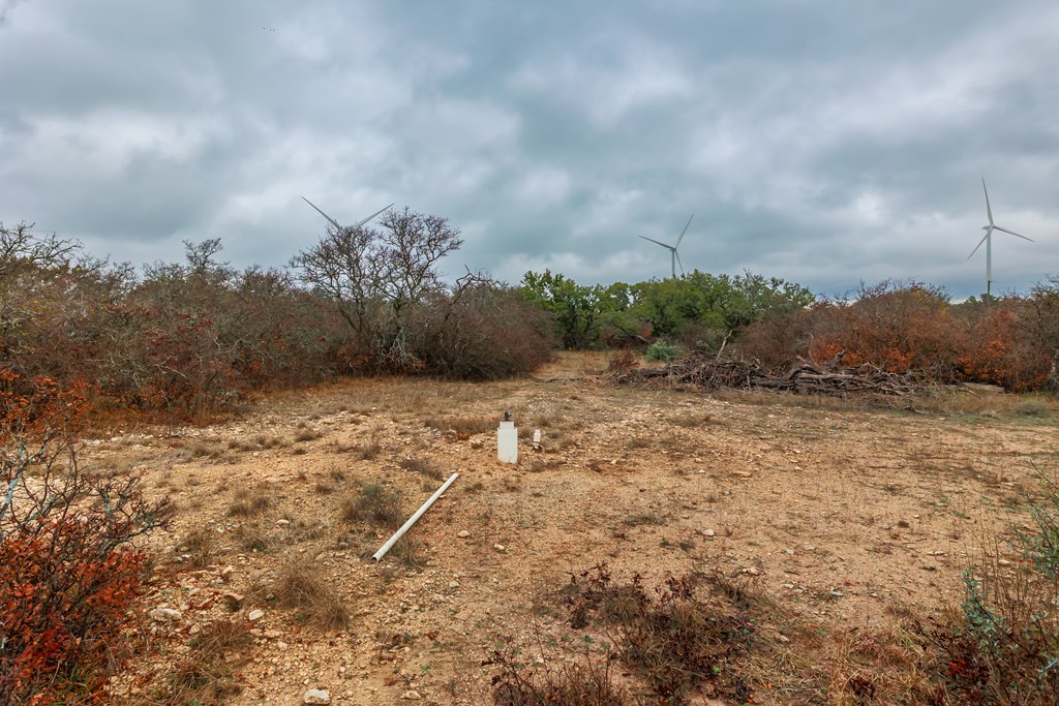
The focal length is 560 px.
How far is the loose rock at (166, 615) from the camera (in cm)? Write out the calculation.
Edge pixels: (149, 614), (182, 615)
Real size: about 16.5 cm
Size in the image = sqrt((182 - 149)^2 + (615 - 614)^2) = 33 px
Depth = focal length * real size / size in the image = 560 * 16.5 / 33 = 280.0 cm
